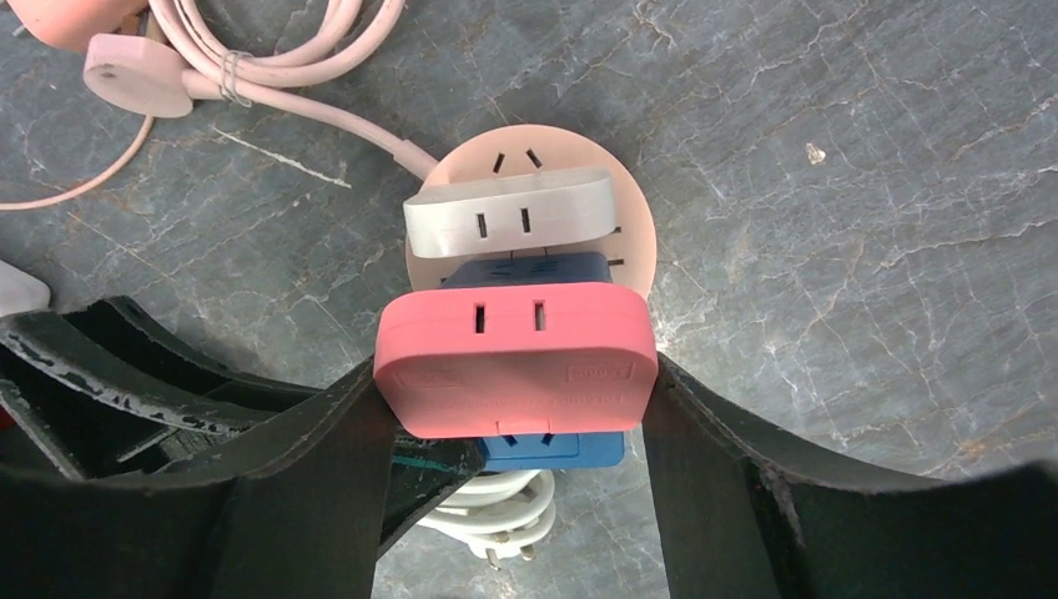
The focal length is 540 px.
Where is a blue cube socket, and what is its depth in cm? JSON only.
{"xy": [593, 449], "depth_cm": 17.5}
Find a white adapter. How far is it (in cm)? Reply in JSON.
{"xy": [545, 209], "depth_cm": 15.5}
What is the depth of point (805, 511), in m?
0.060
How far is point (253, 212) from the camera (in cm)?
25.1
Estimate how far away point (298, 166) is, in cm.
24.4
